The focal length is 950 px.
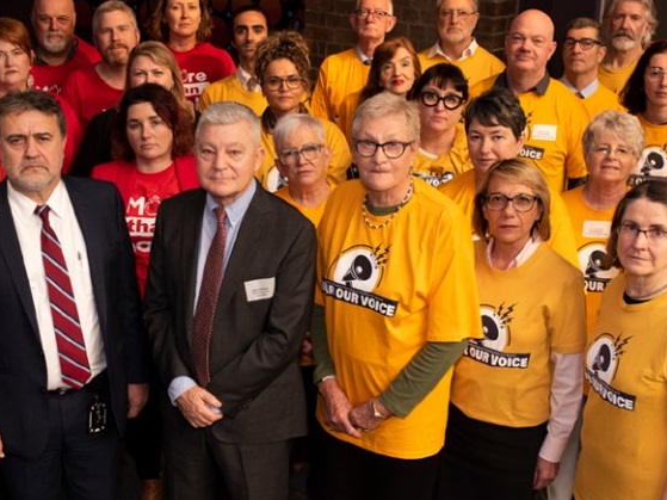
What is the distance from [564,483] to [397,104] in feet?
4.63

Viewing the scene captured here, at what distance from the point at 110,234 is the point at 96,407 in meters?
0.56

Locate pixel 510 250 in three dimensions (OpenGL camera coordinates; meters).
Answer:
(0.53, 0.00, -2.92)

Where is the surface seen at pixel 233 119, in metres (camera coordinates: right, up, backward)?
(-0.30, 0.38, -2.77)

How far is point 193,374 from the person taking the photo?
2866 millimetres

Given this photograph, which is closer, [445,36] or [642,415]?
[642,415]

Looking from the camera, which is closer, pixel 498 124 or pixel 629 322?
pixel 629 322

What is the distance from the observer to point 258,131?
2845 mm

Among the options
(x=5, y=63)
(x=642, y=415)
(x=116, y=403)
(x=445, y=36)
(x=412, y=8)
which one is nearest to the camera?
(x=642, y=415)

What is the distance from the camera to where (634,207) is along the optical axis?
2.59m

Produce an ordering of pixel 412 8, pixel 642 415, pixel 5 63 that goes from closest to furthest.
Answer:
pixel 642 415, pixel 5 63, pixel 412 8

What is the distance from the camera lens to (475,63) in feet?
16.7

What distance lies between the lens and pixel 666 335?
8.11ft

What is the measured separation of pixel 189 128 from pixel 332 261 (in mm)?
973

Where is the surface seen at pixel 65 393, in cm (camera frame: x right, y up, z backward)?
(-84, -45, -290)

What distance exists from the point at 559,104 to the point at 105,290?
2305 millimetres

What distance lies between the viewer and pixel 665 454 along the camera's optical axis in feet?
8.32

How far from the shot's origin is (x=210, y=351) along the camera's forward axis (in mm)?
2812

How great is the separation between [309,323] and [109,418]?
72 centimetres

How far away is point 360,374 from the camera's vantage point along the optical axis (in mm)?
2924

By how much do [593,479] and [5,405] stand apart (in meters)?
1.75

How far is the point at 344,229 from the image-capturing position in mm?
2912

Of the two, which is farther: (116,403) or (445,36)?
(445,36)
